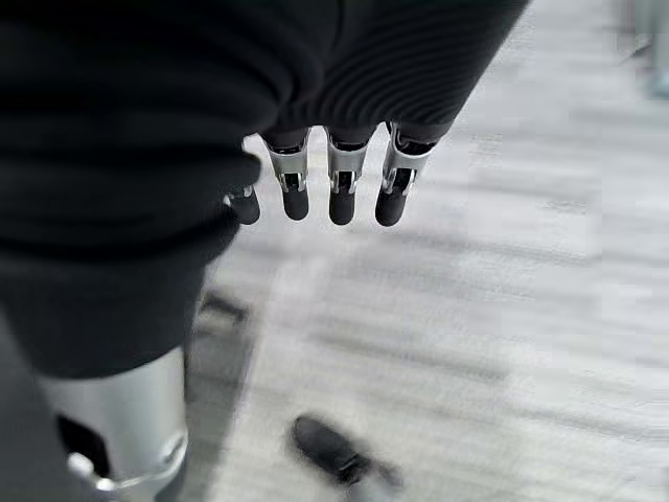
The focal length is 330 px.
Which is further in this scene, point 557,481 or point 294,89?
point 557,481

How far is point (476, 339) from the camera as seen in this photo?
0.537m

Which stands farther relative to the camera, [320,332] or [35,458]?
[320,332]

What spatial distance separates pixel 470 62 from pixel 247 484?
2.054 ft

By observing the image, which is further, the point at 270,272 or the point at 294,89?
the point at 270,272

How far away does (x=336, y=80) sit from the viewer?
72 millimetres

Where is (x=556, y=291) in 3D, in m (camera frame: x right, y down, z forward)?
(0.389, 0.040, 0.538)

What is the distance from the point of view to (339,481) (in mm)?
463

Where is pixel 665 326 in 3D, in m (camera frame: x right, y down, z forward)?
(0.533, 0.092, 0.497)

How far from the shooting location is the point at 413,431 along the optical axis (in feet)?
1.683

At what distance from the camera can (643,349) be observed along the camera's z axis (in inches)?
19.43

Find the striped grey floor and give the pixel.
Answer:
(503, 314)

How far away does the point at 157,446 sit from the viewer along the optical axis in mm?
69

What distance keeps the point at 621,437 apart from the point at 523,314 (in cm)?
21.0

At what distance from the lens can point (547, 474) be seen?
468 millimetres

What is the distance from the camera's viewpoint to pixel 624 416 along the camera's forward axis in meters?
0.473

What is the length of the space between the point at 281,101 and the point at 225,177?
21mm

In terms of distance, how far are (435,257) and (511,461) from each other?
328mm
